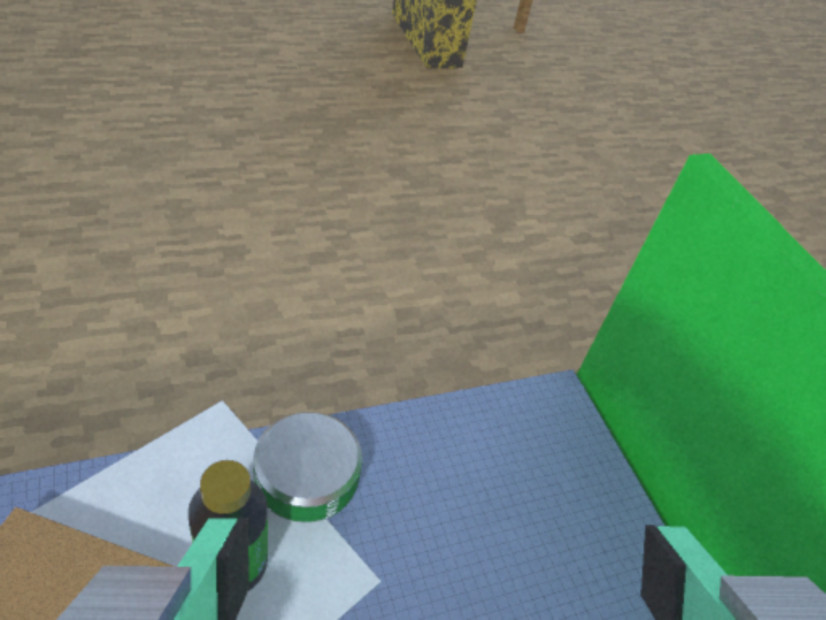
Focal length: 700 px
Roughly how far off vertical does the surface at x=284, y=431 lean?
approximately 89 degrees
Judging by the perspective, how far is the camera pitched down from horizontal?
approximately 46 degrees
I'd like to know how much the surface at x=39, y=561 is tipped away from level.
approximately 0 degrees
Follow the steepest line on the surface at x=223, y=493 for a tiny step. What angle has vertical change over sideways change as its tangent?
approximately 1 degree
